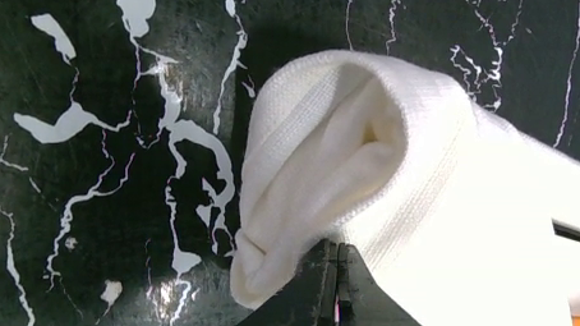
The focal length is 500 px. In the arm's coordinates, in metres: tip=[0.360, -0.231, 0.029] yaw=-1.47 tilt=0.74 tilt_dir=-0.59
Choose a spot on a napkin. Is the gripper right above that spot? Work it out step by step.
Napkin: at (372, 151)
Where the gripper would land: (313, 234)
Offset right in the picture ~ -0.001 m
Offset up in the picture ~ 0.036 m
Picture right, in the arm's axes = (cos(yaw), sin(yaw)) = (cos(-1.47), sin(-1.47)) = (0.101, -0.995)
Picture up, in the arm's axes = (-sin(yaw), cos(yaw)) = (0.995, 0.101)
Move = offset right * picture right + offset up * picture up = -0.001 * (0.101, -0.995) + 0.036 * (0.995, 0.101) = (0.036, 0.005) m
New position = tip + move = (0.360, -0.231) + (0.036, 0.005) = (0.396, -0.226) m
Distance to move = sqrt(0.036**2 + 0.005**2) = 0.036 m
Lined up (within 0.02 m)? 0.036 >= 0.02, so no
